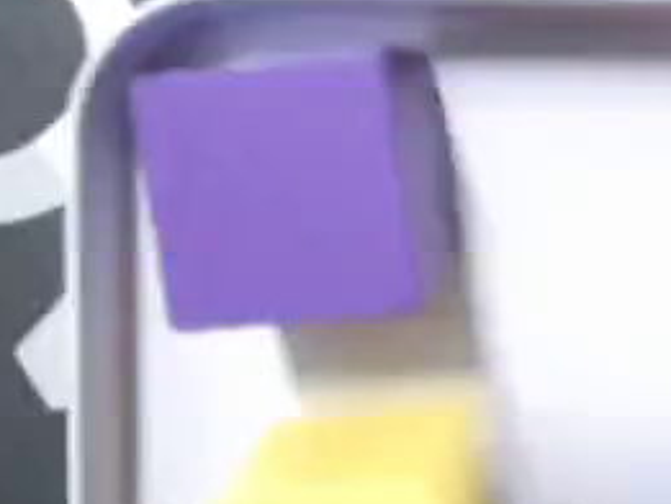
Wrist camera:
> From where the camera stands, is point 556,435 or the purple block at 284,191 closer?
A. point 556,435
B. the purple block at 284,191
B
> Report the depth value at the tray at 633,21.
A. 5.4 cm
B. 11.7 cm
B
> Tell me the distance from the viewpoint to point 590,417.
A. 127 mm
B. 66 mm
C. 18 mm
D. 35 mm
A
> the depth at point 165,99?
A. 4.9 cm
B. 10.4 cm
B
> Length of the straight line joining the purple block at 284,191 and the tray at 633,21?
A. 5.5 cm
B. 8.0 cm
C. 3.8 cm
A
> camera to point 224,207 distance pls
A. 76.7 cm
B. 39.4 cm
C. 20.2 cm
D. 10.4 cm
D
